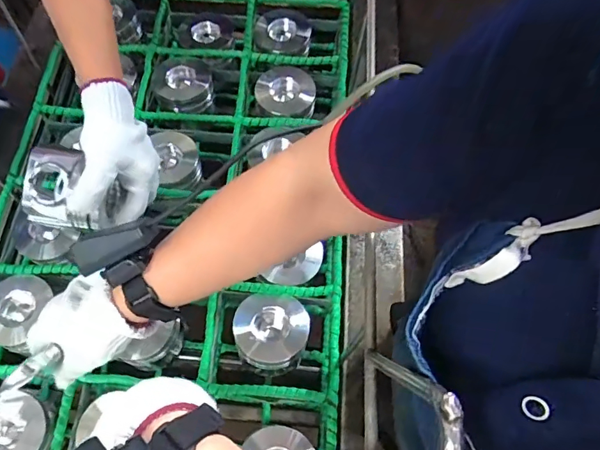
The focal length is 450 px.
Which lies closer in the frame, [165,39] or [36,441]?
[36,441]

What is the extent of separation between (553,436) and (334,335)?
13.41 inches

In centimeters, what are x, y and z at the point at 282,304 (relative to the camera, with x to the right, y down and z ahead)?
(-2.5, 10.5, 57.7)

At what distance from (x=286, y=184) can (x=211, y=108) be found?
494 millimetres

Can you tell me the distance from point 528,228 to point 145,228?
26.7cm

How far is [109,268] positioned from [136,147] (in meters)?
0.194

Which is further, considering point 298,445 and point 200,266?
point 298,445

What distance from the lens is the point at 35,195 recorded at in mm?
476

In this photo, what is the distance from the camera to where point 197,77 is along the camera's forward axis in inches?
29.31

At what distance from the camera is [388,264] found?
65.8 centimetres

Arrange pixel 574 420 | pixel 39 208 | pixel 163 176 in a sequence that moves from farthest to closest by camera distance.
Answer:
pixel 163 176, pixel 39 208, pixel 574 420

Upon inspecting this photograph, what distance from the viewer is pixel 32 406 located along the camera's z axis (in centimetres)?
48.9

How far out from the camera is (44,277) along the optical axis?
55.8 centimetres

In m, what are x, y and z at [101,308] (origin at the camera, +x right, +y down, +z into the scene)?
(-0.176, 0.074, 0.377)

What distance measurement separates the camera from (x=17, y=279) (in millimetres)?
553

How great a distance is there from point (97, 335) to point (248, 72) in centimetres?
53.0

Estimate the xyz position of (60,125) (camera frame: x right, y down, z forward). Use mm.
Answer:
(-384, -157, 703)

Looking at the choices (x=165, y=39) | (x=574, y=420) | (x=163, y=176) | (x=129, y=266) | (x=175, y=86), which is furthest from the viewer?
(x=165, y=39)

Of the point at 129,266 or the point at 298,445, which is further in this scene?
the point at 298,445

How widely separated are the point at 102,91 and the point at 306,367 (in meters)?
0.428

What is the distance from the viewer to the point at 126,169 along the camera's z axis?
0.494m

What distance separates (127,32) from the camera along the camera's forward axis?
80.3cm

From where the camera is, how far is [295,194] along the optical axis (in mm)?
338
